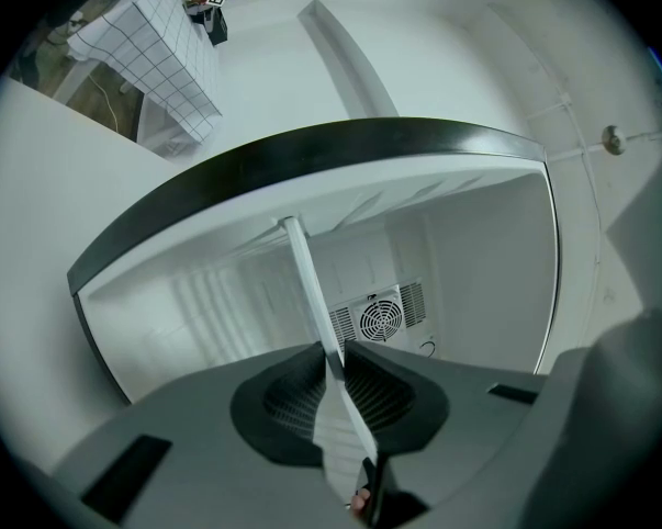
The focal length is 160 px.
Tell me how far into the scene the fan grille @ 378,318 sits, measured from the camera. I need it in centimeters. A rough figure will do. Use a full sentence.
The distance between the lens and the fan grille @ 378,318 is 29 cm.

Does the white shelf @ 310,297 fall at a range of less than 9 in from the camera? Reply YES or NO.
YES

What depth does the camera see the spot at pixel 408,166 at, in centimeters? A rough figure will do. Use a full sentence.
From the viewpoint of this photo, the spot at pixel 408,166 is 6 cm away.

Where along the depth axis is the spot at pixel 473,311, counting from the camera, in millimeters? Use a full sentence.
From where the picture was taken, the spot at pixel 473,311 is about 222 mm away.

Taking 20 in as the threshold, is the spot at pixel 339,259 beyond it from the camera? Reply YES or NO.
NO

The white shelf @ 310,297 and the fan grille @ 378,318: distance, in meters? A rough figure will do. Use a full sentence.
Measured point to point, the white shelf @ 310,297 and the fan grille @ 378,318 are 0.23 m apart.

